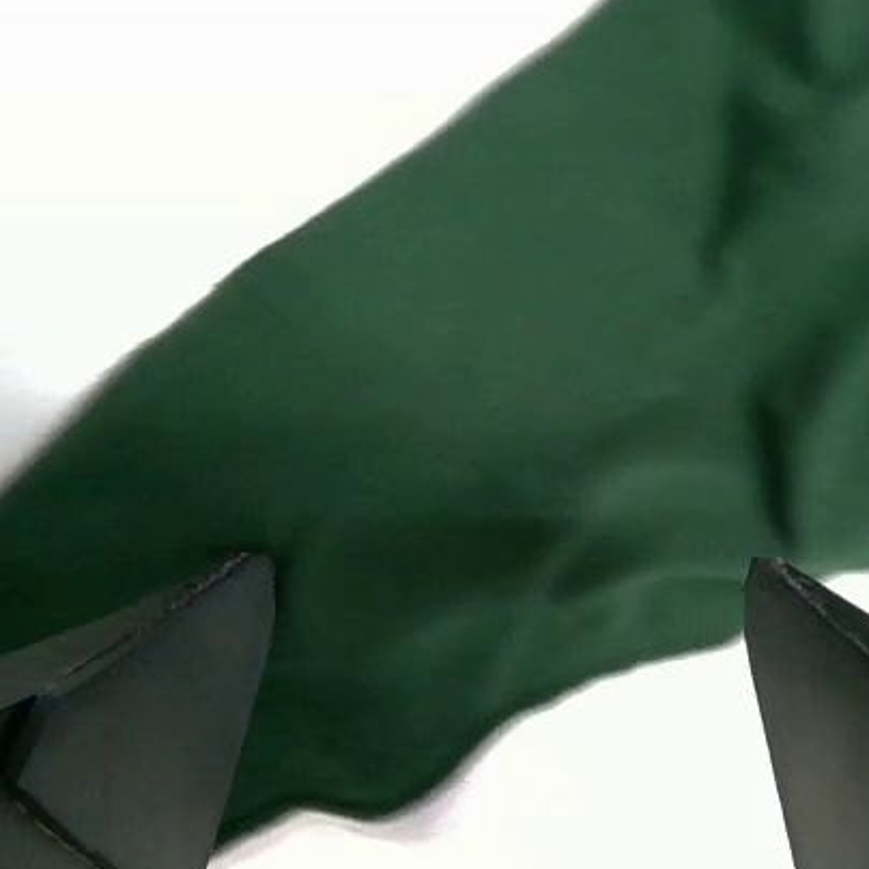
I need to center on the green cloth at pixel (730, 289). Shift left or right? Right.
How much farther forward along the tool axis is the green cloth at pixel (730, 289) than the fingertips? Approx. 82 millimetres.
